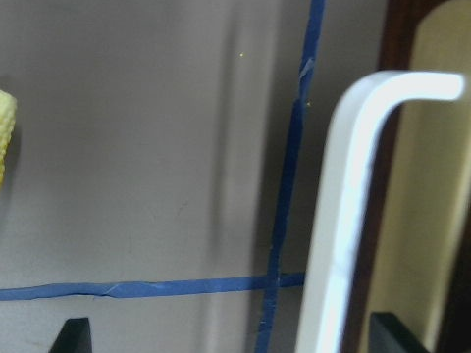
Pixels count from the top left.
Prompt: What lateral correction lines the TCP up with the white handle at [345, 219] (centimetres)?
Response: Right 3.3 centimeters

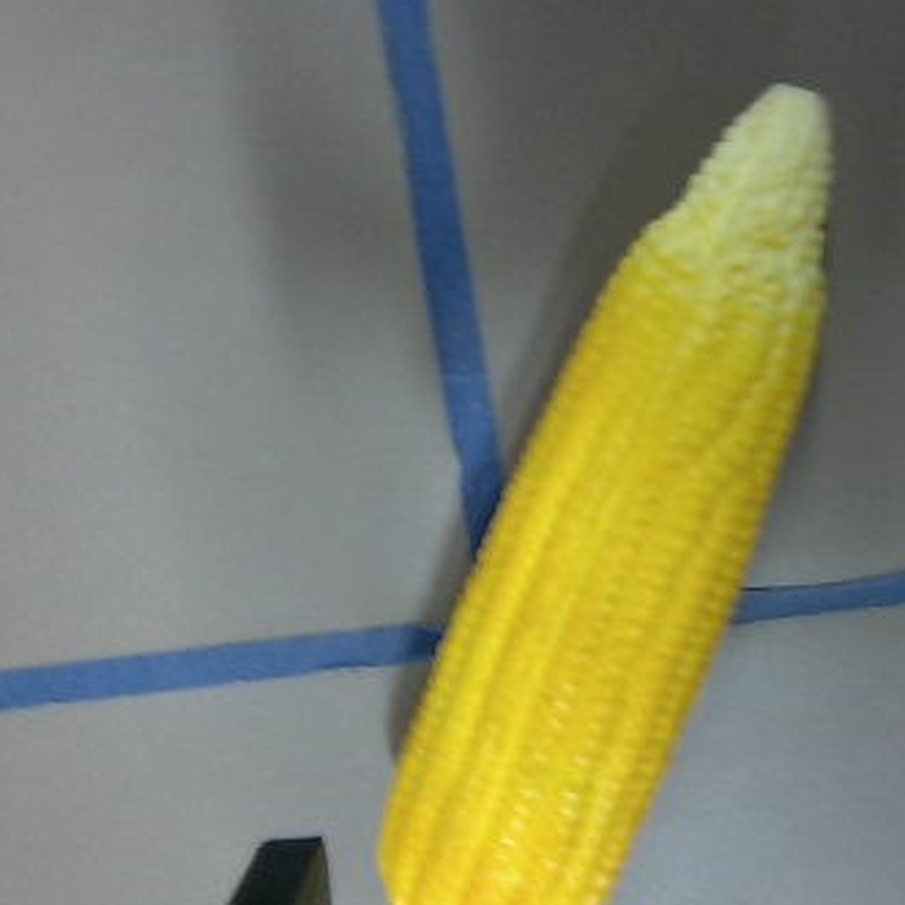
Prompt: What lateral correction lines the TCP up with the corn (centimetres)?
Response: Left 1.2 centimeters

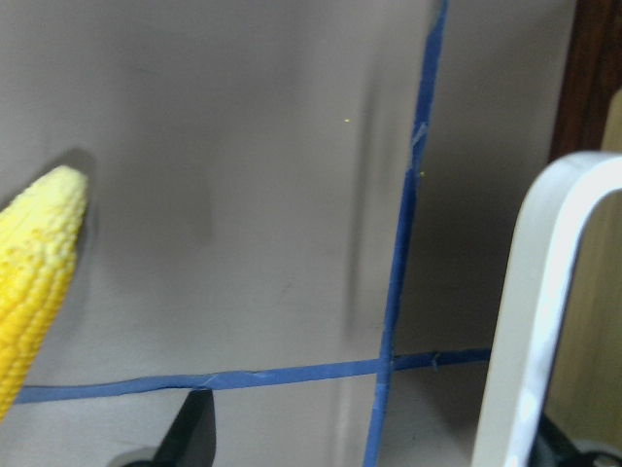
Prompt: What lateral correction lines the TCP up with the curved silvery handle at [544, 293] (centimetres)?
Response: Right 6.0 centimeters

